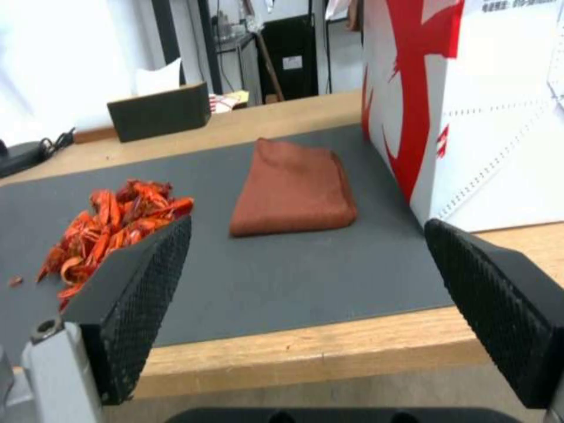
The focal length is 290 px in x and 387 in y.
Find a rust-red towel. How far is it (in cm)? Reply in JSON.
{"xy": [296, 190], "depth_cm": 37.8}
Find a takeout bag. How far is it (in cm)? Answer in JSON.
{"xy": [463, 84], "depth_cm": 24.0}
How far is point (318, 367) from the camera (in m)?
0.223
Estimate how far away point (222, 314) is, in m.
0.263
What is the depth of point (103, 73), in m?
0.774
